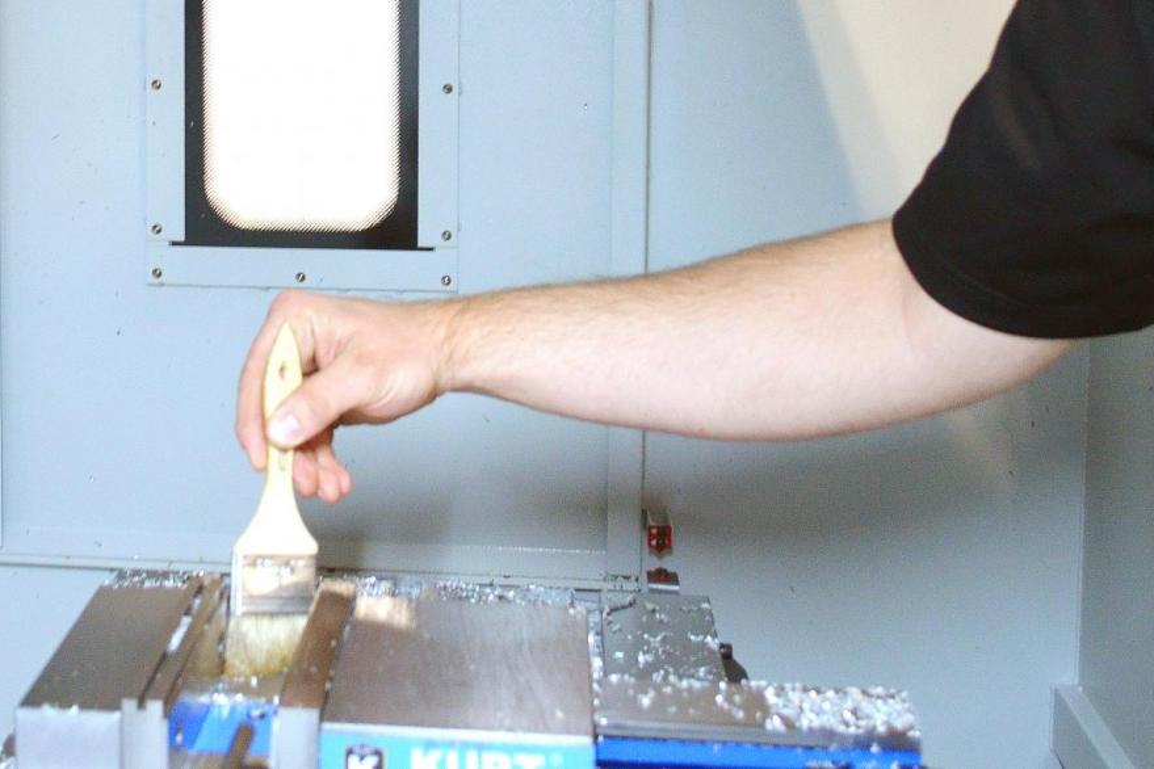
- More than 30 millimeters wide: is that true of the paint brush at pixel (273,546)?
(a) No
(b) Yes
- (b)
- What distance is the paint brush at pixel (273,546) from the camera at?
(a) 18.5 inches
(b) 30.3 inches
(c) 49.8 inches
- (c)
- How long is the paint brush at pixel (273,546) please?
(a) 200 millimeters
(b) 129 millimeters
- (a)
